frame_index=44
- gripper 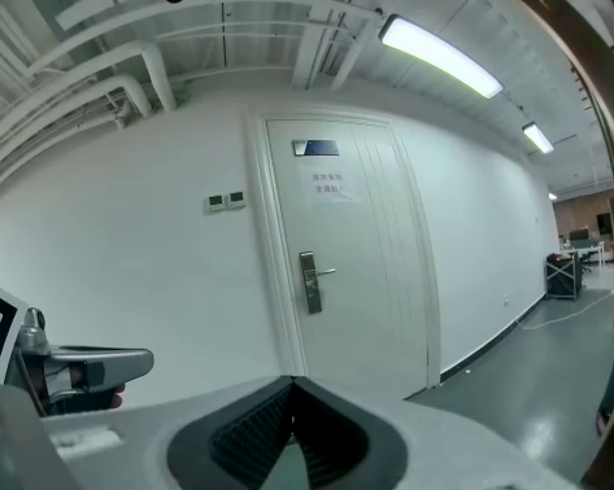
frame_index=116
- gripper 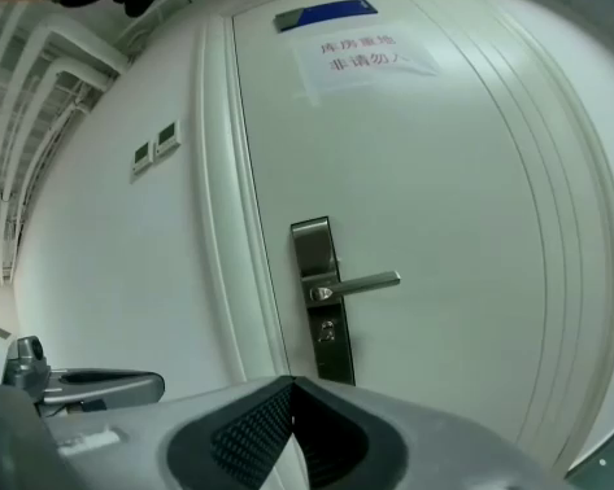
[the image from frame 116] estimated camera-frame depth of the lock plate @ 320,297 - 320 mm
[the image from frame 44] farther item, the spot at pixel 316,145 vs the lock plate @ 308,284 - the spot at pixel 316,145
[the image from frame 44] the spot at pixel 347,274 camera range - 1073 mm
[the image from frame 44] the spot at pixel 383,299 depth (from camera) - 1105 mm
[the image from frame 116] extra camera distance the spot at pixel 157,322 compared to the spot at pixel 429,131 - 74 mm
